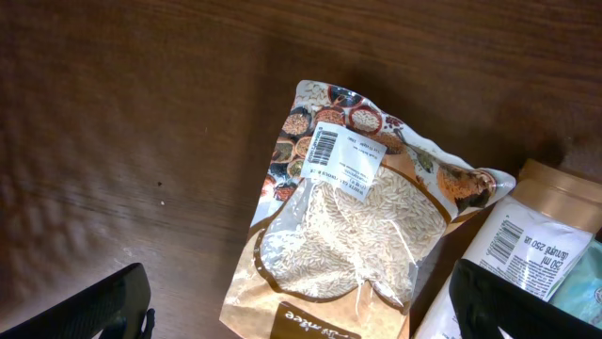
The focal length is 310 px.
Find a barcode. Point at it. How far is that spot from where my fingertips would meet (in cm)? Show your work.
Where the fingertips would meet: at (299, 278), depth ≈ 9.5 cm
Barcode: at (506, 238), depth ≈ 18.5 cm
Ahead = object depth − fingertip depth = 18.5 − 9.5 = 9.0 cm
Right of the fingertips ≈ 12.6 cm
Down from the fingertips ≈ 0.8 cm
Total distance = √(ahead² + right² + down²) = √(9.0² + 12.6² + 0.8²) = 15.5 cm
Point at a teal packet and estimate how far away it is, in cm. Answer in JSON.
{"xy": [578, 296], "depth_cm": 20.4}
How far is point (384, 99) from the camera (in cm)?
20.4
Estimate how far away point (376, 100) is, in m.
0.20
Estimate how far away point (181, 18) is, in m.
0.20
